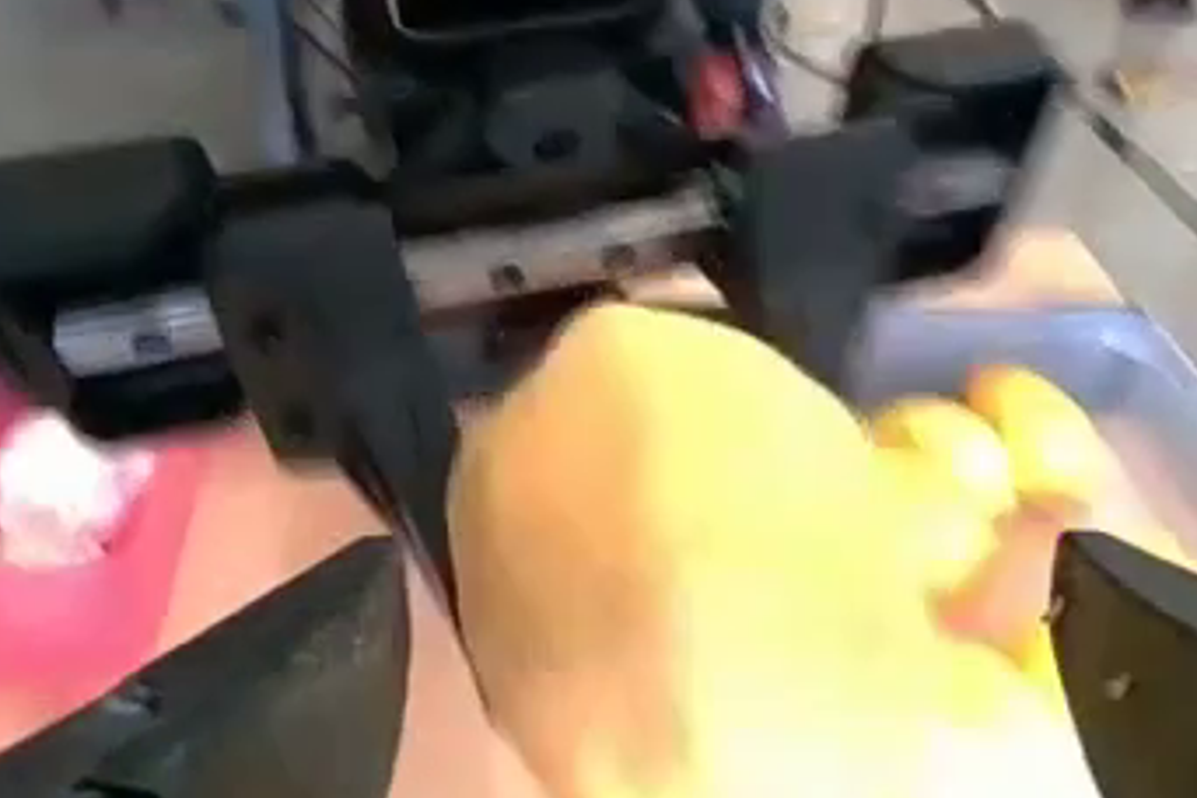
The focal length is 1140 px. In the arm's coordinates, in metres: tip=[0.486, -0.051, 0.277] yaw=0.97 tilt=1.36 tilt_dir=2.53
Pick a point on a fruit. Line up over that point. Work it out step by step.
Fruit: pixel (701, 635)
Going straight down, the gripper lands at: (716, 642)
Offset right in the picture: about -0.001 m
Offset up in the picture: about 0.000 m
Picture right, in the arm's axes = (cos(yaw), sin(yaw)) = (cos(0.97), sin(0.97)) = (0.565, 0.825)
Picture up, in the arm's axes = (-sin(yaw), cos(yaw)) = (-0.825, 0.565)
Move = offset right * picture right + offset up * picture up = -0.001 * (0.565, 0.825) + 0.000 * (-0.825, 0.565) = (-0.001, -0.001) m
Target = tip + move = (0.486, -0.051) + (-0.001, -0.001) = (0.485, -0.052) m
Length of the move = sqrt((-0.001)^2 + (-0.001)^2) = 0.001 m
Already lined up (within 0.02 m)? 0.001 < 0.02, so yes
